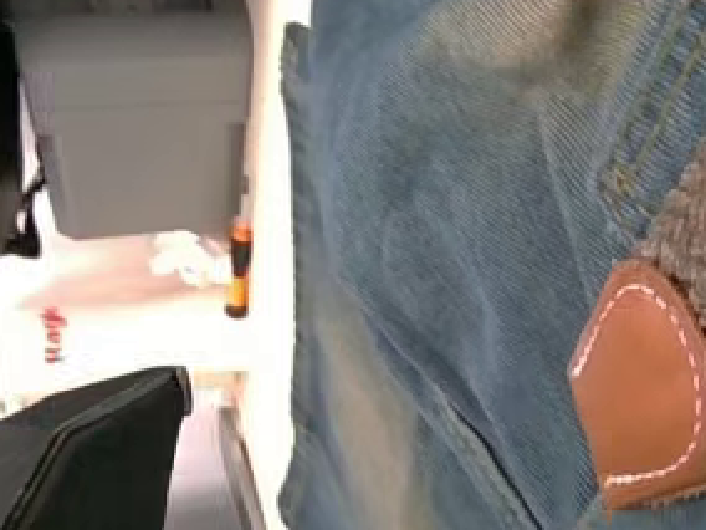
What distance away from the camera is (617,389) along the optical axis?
0.121 m

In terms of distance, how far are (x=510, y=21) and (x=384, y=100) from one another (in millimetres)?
42

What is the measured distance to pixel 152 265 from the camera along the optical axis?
77.0cm

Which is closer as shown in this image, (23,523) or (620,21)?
(23,523)

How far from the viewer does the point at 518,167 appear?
5.99 inches

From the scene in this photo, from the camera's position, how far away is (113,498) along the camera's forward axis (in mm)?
81

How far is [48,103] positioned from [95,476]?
62.5 cm

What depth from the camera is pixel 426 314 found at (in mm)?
197

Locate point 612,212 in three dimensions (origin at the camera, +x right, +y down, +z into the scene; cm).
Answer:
(3.4, -0.7, 12.5)

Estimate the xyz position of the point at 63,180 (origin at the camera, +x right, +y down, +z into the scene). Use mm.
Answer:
(-206, -59, 746)

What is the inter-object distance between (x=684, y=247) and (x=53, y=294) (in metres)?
0.708

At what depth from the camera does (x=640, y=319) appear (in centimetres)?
11.5

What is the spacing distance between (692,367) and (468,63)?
0.280 feet

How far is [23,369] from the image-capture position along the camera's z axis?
2.715ft

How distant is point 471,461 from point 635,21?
9.8cm

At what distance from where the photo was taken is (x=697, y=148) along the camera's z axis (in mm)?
111

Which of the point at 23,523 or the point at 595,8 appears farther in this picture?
the point at 595,8

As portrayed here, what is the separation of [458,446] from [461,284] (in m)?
0.042

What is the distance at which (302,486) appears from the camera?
17.04 inches

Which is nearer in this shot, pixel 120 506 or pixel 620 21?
pixel 120 506

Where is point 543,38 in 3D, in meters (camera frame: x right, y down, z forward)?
(0.030, -0.035, 0.154)
